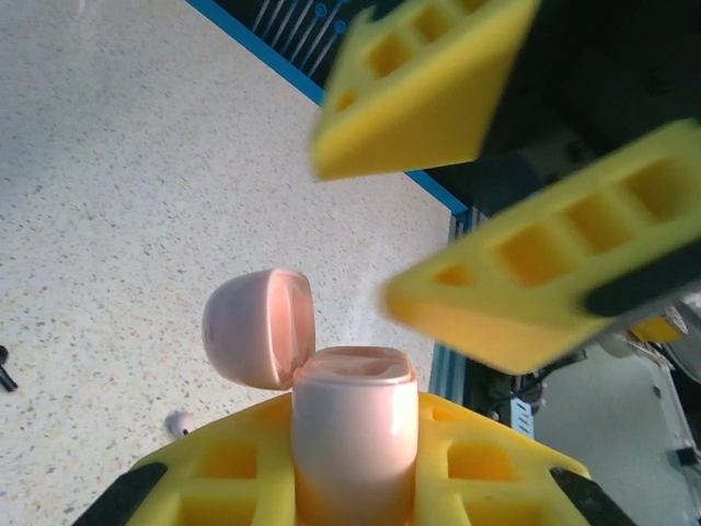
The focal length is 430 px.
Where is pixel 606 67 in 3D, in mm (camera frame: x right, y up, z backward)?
(64, 49, -106)

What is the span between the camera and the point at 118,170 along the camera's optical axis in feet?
1.306

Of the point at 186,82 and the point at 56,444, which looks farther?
the point at 186,82

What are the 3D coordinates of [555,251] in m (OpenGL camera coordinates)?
(0.036, 0.002, -0.074)

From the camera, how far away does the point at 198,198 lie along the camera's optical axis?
0.434 m

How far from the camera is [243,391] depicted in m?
0.355

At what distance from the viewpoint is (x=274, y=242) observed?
1.515 ft

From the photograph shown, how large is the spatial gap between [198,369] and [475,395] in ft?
1.072

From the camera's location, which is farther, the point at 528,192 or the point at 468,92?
the point at 528,192

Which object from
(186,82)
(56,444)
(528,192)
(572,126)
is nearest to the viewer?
(572,126)

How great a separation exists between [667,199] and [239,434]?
0.271 ft

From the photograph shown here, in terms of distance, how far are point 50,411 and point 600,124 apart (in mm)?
337

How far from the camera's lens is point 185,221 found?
41.1 cm

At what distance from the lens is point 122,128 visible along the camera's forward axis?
42.4 cm

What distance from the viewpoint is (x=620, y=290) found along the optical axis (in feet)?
0.221

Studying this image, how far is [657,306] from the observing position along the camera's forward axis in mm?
68

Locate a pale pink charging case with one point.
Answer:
[354, 422]
